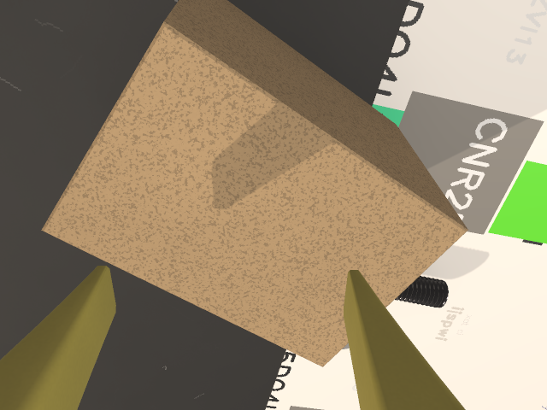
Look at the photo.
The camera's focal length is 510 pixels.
Operator: Tell me if the spot at column 305, row 16 is farther away than the box @ column 253, row 184. True or false?
Robot: true
Operator: If you measured straight from the box @ column 253, row 184 to the spot at column 21, row 154 with a ruler, what would you get?
Robot: 148 mm
Operator: Could you estimate how far the spot at column 282, row 53 is from the camera?
Robot: 196 mm
Operator: i need the depth for the spot at column 102, row 350
Robot: 310 mm
Operator: Please tell me whether the spot at column 75, row 266 or the spot at column 375, row 29 is farther from the camera.
Robot: the spot at column 75, row 266
Operator: What's the distance from my viewpoint to the spot at column 528, row 183?
Robot: 263 mm
Operator: What is the depth value of the spot at column 21, row 154?
Robot: 242 mm
